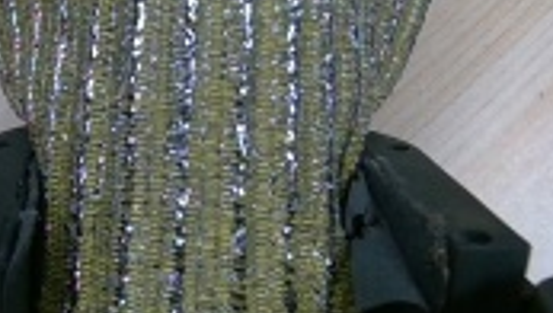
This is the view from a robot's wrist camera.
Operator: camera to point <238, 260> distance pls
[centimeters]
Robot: About 8 centimeters.
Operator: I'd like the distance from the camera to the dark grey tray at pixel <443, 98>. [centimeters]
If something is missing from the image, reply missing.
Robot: missing
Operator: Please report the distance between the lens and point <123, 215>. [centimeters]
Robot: That's 8 centimeters.
